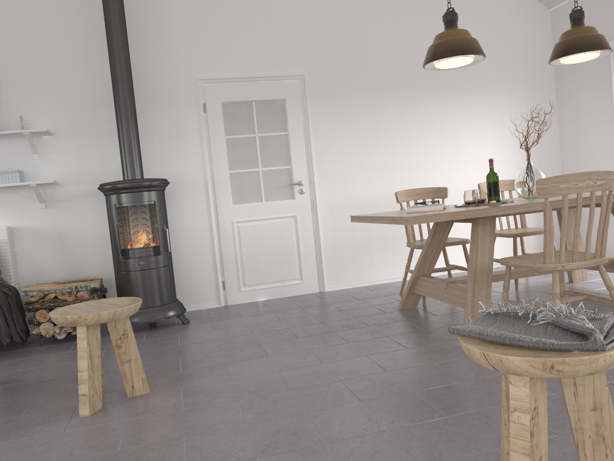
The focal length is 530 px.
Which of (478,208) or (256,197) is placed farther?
(256,197)

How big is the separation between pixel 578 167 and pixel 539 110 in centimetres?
73

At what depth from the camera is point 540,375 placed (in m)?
1.27

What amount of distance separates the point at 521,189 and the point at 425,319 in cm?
111

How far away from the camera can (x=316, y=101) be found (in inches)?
198

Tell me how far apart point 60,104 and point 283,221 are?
7.10 feet

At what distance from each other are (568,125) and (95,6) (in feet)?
15.5

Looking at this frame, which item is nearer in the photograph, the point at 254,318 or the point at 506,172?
the point at 254,318

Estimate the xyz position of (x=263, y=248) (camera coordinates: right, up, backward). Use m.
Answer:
(-0.41, -0.17, -4.96)

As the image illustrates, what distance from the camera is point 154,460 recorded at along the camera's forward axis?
77.1 inches

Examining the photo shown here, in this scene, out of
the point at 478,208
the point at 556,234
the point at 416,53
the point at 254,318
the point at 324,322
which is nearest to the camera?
the point at 478,208

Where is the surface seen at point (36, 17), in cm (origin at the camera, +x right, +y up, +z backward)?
(-225, 177, -443)

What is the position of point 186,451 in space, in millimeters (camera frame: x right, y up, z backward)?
(-456, -834, -2007)

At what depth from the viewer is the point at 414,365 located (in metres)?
2.72

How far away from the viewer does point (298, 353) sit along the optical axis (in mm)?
3149

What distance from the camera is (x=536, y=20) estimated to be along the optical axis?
18.3 ft

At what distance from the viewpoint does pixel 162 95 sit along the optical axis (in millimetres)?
4698

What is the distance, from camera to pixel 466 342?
1.43 meters

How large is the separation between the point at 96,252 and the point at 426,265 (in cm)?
279

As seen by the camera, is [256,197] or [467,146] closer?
[256,197]

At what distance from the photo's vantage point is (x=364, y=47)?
202 inches

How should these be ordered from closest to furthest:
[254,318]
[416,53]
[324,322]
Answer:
[324,322] < [254,318] < [416,53]

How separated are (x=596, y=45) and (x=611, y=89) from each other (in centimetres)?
163
